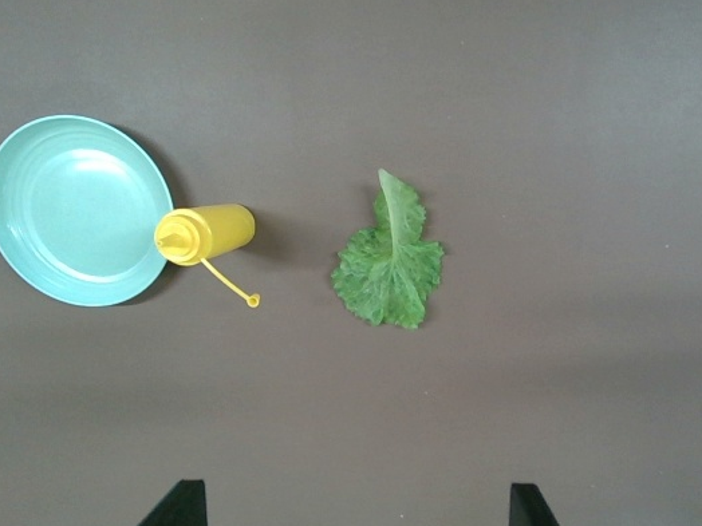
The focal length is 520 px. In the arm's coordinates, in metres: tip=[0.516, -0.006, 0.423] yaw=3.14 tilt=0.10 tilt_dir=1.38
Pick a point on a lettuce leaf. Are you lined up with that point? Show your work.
Lettuce leaf: pixel (386, 277)
Where the gripper would land: (390, 282)
Error right in the image: about -0.004 m
Error up in the image: about 0.005 m
Image right, in the arm's axes = (cos(yaw), sin(yaw)) = (cos(3.14), sin(3.14)) = (-1.000, 0.002)
Image up, in the arm's axes = (-sin(yaw), cos(yaw)) = (-0.002, -1.000)
Move = error right * image right + error up * image up = -0.004 * (-1.000, 0.002) + 0.005 * (-0.002, -1.000) = (0.004, -0.005) m
Target = tip + move = (0.516, -0.006) + (0.004, -0.005) = (0.520, -0.011) m
Length of the move = sqrt(0.004^2 + (-0.005)^2) = 0.006 m
Lined up (within 0.02 m)? 0.006 < 0.02, so yes
